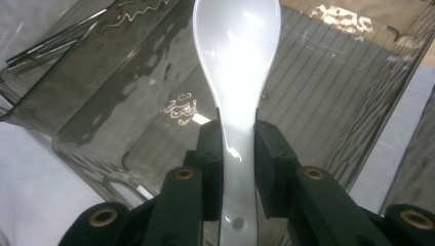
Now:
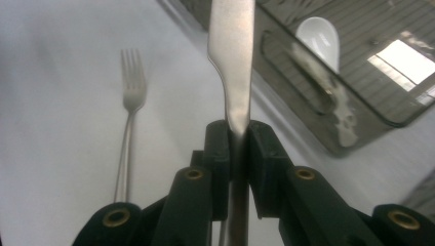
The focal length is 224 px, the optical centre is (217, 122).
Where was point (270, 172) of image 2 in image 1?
on the gripper
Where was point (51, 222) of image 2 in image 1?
out of view
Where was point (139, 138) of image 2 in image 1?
out of view
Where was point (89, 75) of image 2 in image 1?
out of view
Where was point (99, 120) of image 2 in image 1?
out of view
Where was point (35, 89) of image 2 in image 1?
out of view
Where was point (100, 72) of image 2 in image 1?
out of view
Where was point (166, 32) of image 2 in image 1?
[32, 160]
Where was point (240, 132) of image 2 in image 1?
moved
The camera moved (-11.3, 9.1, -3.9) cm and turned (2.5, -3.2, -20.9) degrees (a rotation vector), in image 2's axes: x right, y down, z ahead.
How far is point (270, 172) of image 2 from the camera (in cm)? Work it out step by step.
Match in image 1: it moves with the camera, so can't triangulate
Depth ≈ 7.2 cm
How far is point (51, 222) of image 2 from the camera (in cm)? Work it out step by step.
Match in image 1: out of view, so can't triangulate
Depth ≈ 18.7 cm
